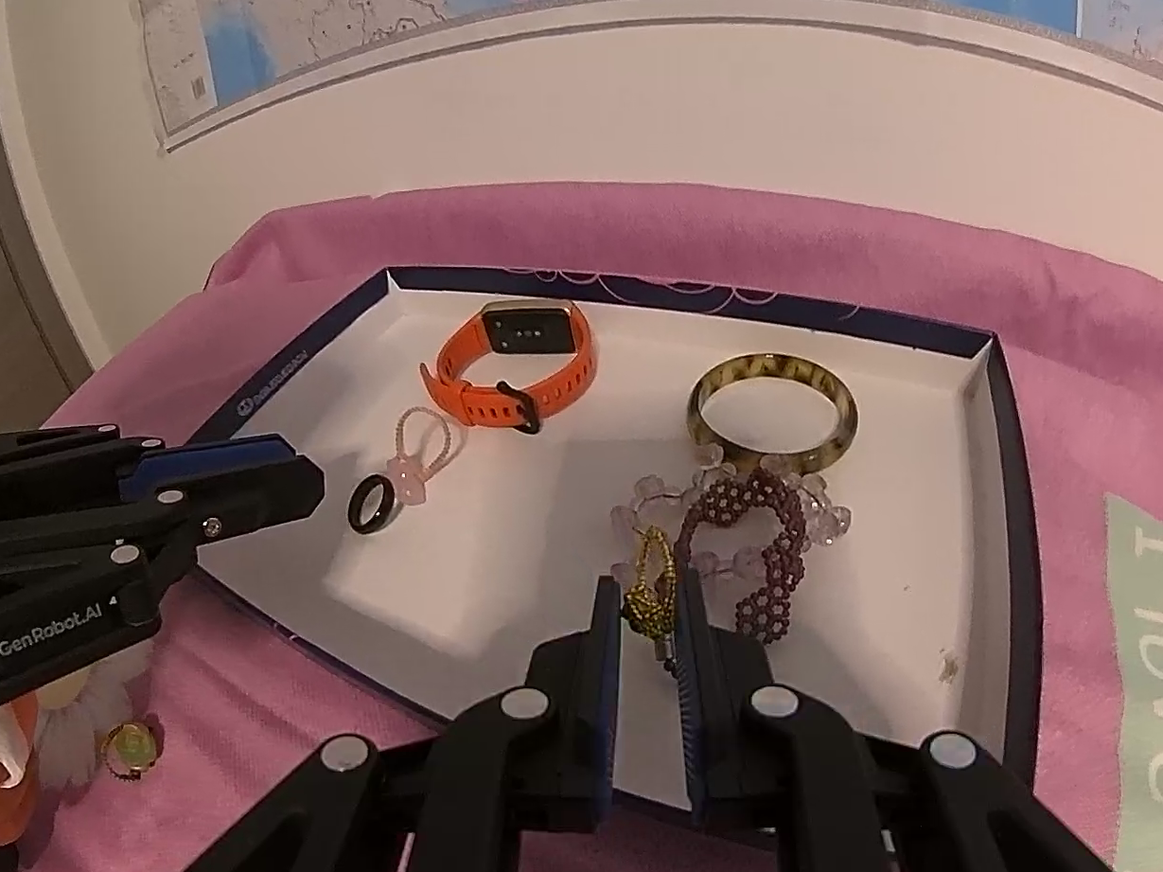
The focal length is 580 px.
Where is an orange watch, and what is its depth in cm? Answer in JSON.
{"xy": [509, 327], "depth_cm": 24.5}
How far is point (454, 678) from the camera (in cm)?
14.8
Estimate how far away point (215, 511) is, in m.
0.115
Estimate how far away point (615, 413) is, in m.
0.220
